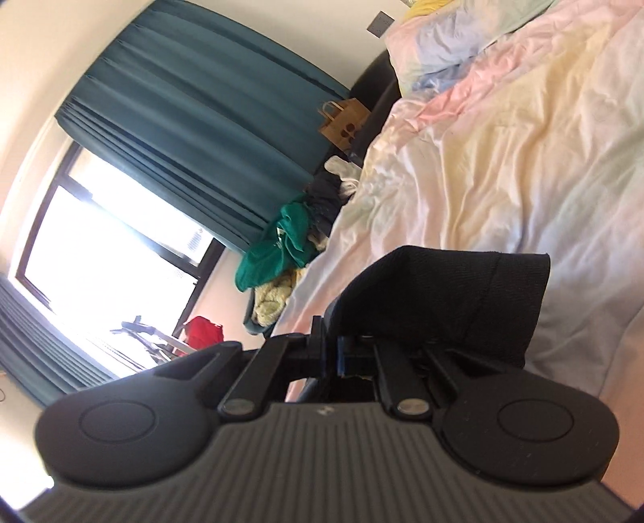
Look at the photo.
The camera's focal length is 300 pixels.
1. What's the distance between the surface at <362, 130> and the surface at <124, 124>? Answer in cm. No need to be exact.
It comes to 146 centimetres.
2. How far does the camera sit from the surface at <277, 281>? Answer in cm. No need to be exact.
It's 153 centimetres away.
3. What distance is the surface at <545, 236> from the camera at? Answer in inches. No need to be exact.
Looks like 9 inches.
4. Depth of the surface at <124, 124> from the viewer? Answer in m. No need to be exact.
It's about 1.43 metres away.
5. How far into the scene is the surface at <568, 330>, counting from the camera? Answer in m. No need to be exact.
0.17 metres.
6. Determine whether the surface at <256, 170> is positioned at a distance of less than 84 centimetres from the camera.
No.
